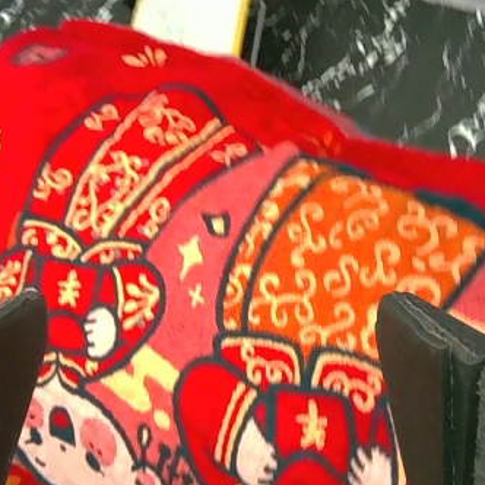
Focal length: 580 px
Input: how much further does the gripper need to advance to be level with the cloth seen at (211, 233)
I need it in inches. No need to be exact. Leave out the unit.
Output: 5
